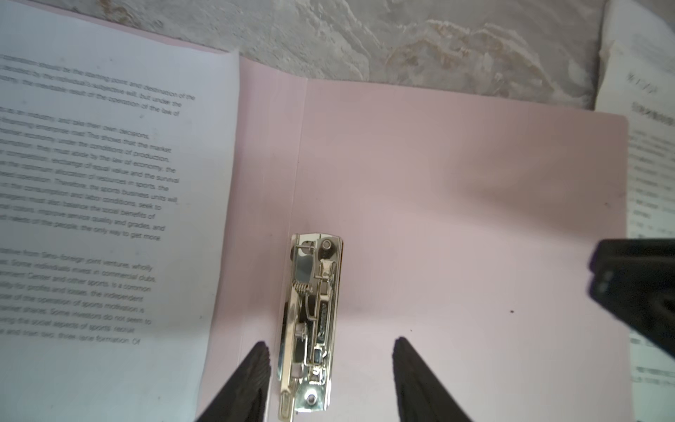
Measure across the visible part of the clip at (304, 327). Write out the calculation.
Actual size ≈ 3.2 cm
Edges: (282, 326), (334, 330)
Size in the image = √((334 − 282)² + (330 − 326)²) = 52 px
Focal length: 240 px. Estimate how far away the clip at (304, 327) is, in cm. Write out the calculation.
Depth = focal length × actual size / size in the image = 240 × 3.2 / 52 = 14.8 cm
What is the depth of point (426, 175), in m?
0.17
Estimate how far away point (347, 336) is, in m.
0.15
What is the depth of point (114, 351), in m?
0.13
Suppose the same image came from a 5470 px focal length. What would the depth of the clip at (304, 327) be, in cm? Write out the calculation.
Depth = focal length × actual size / size in the image = 5470 × 3.2 / 52 = 336.6 cm
